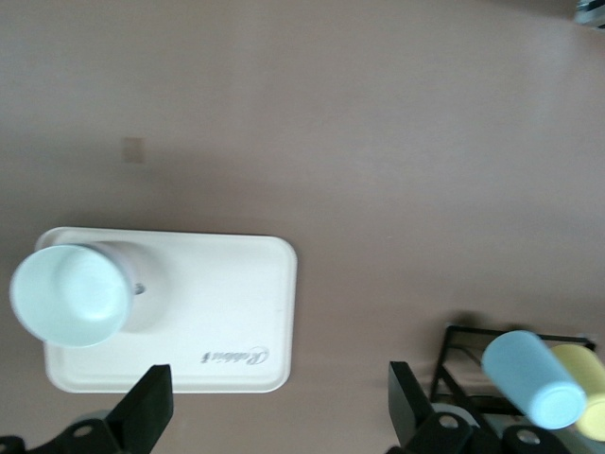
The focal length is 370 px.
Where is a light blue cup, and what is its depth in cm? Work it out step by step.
Pixel: (520, 363)
Opposite edges: (510, 401), (558, 360)
Size in the image = sqrt((558 - 510)**2 + (401 - 360)**2) = 63 px
Actual size ~ 6.5 cm
Depth = focal length * actual size / size in the image = 370 * 6.5 / 63 = 38.2 cm
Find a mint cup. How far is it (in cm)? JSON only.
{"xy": [72, 292], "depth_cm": 43.7}
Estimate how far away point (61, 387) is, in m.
0.473
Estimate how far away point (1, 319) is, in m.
0.455
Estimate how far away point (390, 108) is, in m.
0.442
